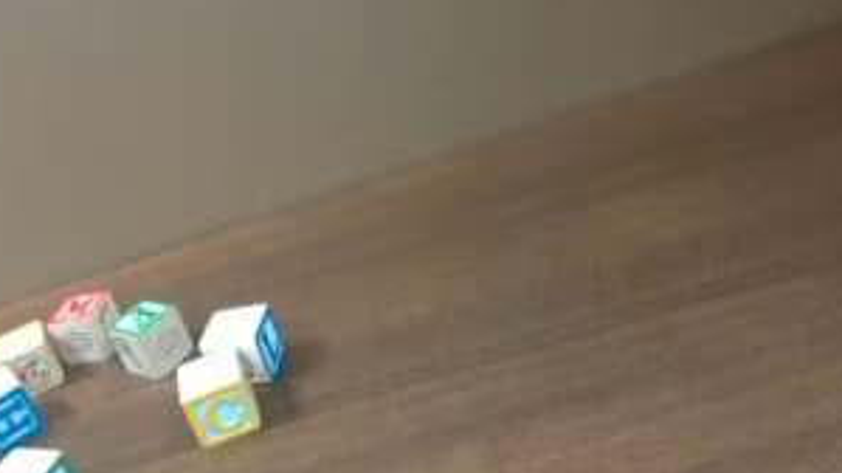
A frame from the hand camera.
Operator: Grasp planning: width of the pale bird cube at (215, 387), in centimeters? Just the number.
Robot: 3.4
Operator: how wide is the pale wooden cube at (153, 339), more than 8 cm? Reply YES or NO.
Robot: NO
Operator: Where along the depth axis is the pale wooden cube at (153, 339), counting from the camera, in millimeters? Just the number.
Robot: 490
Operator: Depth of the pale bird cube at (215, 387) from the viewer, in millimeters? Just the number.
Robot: 420
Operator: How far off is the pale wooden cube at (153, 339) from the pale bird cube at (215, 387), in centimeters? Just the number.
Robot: 8.2
